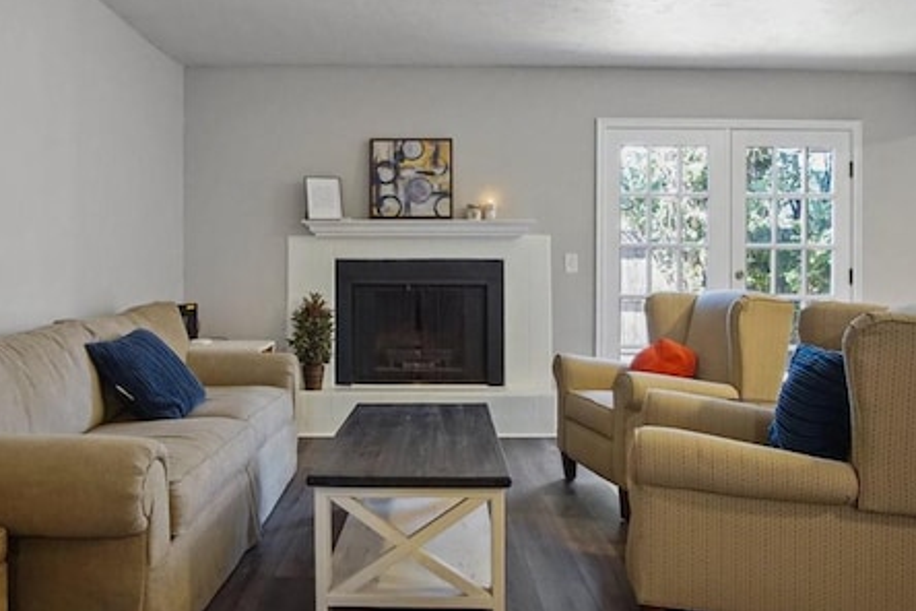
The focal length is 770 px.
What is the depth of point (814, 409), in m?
2.188
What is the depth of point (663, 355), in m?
3.785
